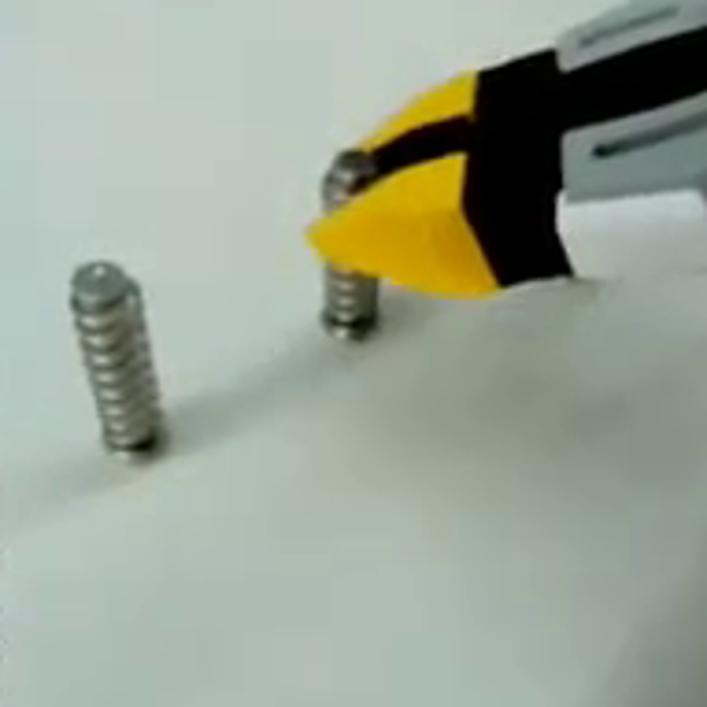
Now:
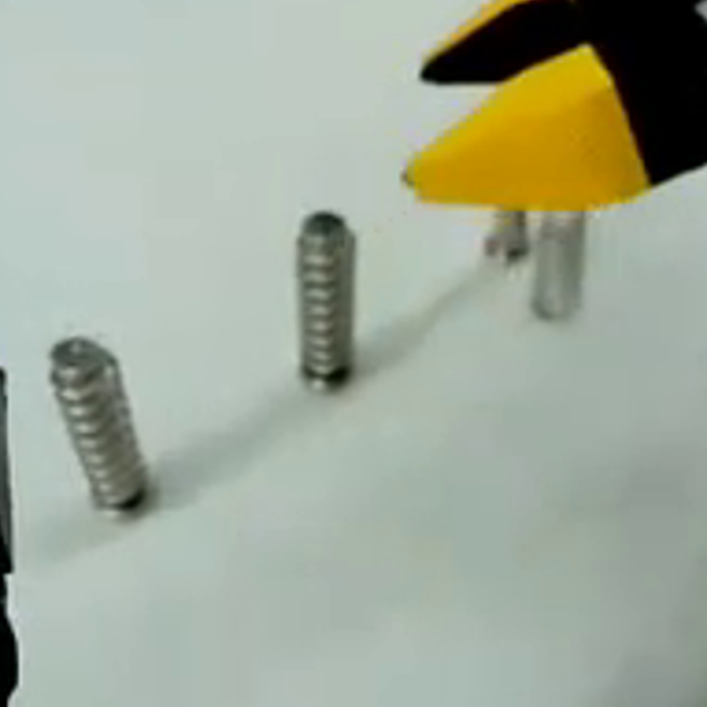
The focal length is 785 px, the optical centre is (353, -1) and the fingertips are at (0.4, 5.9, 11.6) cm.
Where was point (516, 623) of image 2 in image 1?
[535, 588]
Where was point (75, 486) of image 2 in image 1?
[87, 427]
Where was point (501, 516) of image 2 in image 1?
[523, 477]
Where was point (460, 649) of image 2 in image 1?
[479, 613]
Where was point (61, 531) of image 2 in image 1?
[71, 473]
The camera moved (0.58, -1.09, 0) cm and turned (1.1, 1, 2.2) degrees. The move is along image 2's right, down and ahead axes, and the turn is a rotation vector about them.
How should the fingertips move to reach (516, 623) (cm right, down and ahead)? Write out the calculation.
In image 1: (535, 588)
Lens distortion: too large to triangulate
Depth by eye ≈ 13.5 cm
Right of the camera ≈ 3.7 cm
Down from the camera ≈ 14.3 cm
From the fingertips = (right, down, depth) - fingertips = (3.7, 14.3, 13.5) - (0.4, 5.9, 11.6) = (3.3, 8.4, 1.9) cm
Between the fingers? no
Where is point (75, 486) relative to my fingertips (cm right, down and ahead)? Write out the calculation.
In image 1: (87, 427)
Lens distortion: too large to triangulate
Depth by eye ≈ 16.9 cm
Right of the camera ≈ -7.3 cm
Down from the camera ≈ 12.9 cm
From the fingertips = (right, down, depth) - fingertips = (-7.3, 12.9, 16.9) - (0.4, 5.9, 11.6) = (-7.7, 7.0, 5.3) cm
Between the fingers? no
